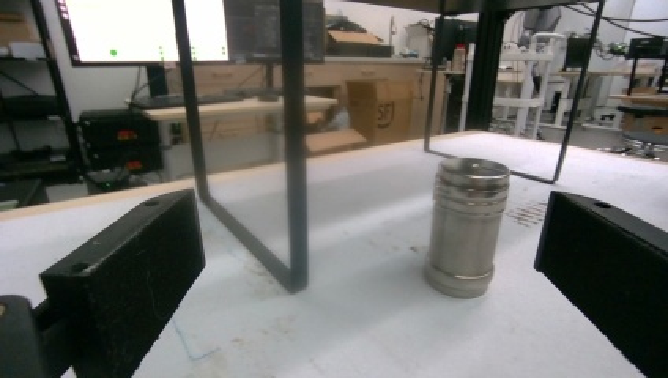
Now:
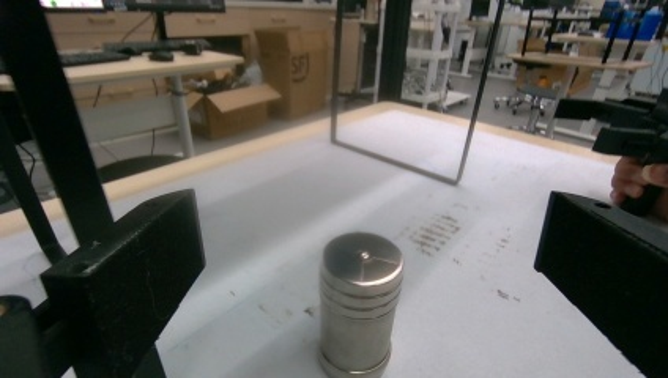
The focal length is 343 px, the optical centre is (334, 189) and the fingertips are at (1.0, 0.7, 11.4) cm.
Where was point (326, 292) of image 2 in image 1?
[442, 192]
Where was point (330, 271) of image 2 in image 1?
[446, 171]
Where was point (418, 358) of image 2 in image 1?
[519, 287]
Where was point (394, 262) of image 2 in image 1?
[501, 170]
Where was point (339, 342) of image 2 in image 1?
[449, 243]
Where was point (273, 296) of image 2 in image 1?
[381, 238]
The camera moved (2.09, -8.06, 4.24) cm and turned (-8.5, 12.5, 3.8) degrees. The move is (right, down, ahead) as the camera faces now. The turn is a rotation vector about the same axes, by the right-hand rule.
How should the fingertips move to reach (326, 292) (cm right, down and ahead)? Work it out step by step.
Match in image 1: (442, 192)
Lens distortion: small
With the camera's turn undone = (442, 192) rotated by (8.5, -12.5, -3.8) degrees = (363, 137)
Parallax in y = 137 - 292 = -155 px
Pixels from centre = 137 - 189 = -52 px
Depth = (focal length * move down - pixels from centre * move ahead) / parallax = (343 * (-8.06) - (-52) * 4.24) / (-155) = (-2764.58 - (-220.48)) / (-155) = -2544.1 / (-155) = 16.4 cm
Right of the camera = (x - centre x) * depth / focal length = (326 - 334) * 16.4 / 343 = -0.4 cm
Down from the camera = (y - centre y) * depth / focal length = (292 - 189) * 16.4 / 343 = 4.9 cm
From the fingertips = (right, down, depth) - fingertips = (-0.4, 4.9, 16.4) - (1.0, 0.7, 11.4) = (-1.4, 4.2, 5.0) cm
Between the fingers? no
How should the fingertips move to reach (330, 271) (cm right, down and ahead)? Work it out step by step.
Match in image 1: (446, 171)
Lens distortion: small
With the camera's turn undone = (446, 171) rotated by (8.5, -12.5, -3.8) degrees = (366, 116)
Parallax in y = 116 - 271 = -155 px
Pixels from centre = 116 - 189 = -73 px
Depth = (focal length * move down - pixels from centre * move ahead) / parallax = (343 * (-8.06) - (-73) * 4.24) / (-155) = (-2764.58 - (-309.52)) / (-155) = -2455.06 / (-155) = 15.8 cm
Right of the camera = (x - centre x) * depth / focal length = (330 - 334) * 15.8 / 343 = -0.2 cm
Down from the camera = (y - centre y) * depth / focal length = (271 - 189) * 15.8 / 343 = 3.8 cm
From the fingertips = (right, down, depth) - fingertips = (-0.2, 3.8, 15.8) - (1.0, 0.7, 11.4) = (-1.2, 3.1, 4.4) cm
Between the fingers? no
